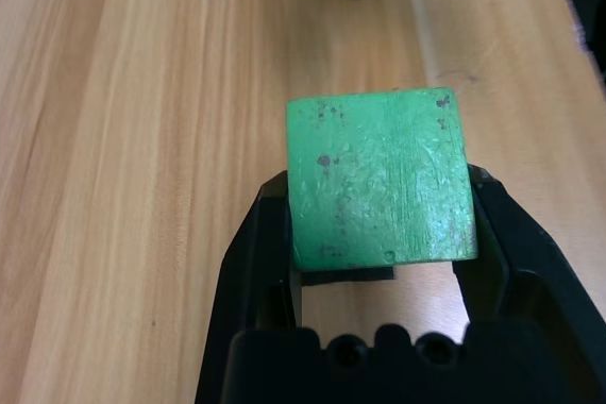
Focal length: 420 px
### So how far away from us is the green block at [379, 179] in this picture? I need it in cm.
10.3 cm

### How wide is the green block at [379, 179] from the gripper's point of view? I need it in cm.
4.3 cm

